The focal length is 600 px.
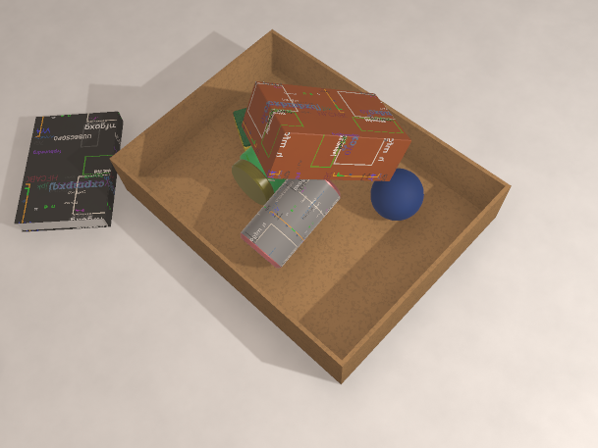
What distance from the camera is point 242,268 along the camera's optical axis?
2.501ft

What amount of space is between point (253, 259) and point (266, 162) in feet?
0.514

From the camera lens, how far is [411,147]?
806mm

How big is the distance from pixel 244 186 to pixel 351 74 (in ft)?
0.865

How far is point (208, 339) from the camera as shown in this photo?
72.1cm

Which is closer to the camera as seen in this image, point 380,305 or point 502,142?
point 380,305

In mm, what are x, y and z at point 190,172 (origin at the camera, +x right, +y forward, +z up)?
(-153, 839, 73)

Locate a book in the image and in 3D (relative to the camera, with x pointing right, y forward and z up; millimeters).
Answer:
(70, 173), at (-317, 822, 71)

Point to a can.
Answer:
[290,218]

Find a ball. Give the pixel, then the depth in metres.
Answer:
(398, 195), 0.734 metres

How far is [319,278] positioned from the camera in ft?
2.462

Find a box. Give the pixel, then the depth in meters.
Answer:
(322, 133), 0.646 meters

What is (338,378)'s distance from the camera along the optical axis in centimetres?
67.7

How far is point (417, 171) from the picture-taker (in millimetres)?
822

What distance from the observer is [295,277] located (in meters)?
0.753

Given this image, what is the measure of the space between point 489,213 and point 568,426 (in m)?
0.253

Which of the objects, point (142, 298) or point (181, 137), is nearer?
point (142, 298)

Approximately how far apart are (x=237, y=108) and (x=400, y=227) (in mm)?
305

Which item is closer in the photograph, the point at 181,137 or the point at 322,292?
the point at 322,292

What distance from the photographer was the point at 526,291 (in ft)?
2.408

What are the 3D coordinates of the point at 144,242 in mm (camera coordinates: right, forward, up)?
(-206, 790, -25)
